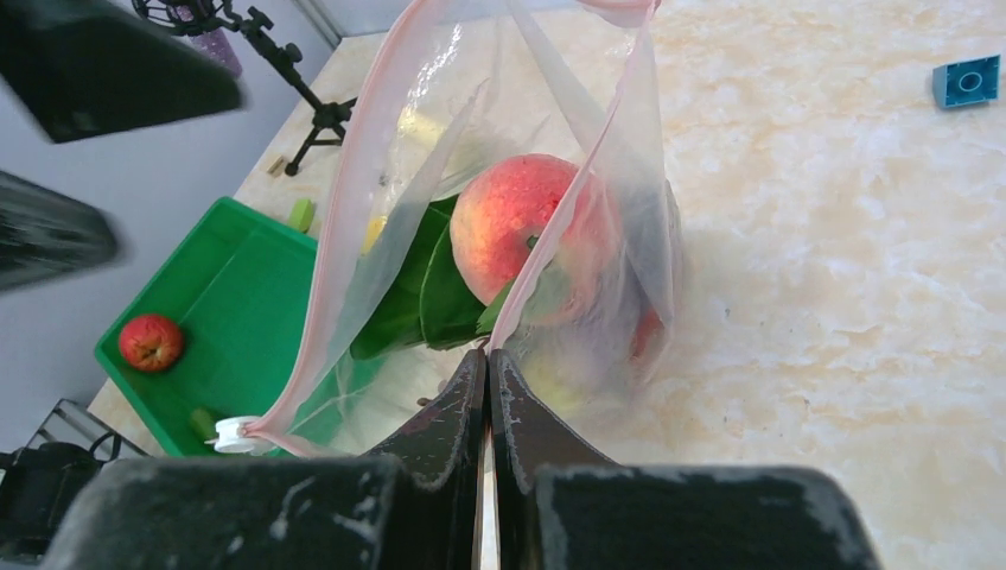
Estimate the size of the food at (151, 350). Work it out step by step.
Real size ~ 6.6 cm
Edges: (151, 315), (151, 371)
Apparent size = 371 - 315 = 56 px
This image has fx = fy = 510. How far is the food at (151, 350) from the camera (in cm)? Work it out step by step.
Depth = focal length * real size / apparent size = 510 * 6.6 / 56 = 60.1 cm
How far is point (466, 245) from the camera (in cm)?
19.8
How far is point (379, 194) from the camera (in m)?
0.19
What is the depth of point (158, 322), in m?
0.61
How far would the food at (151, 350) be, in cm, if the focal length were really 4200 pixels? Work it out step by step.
Depth = focal length * real size / apparent size = 4200 * 6.6 / 56 = 495.0 cm
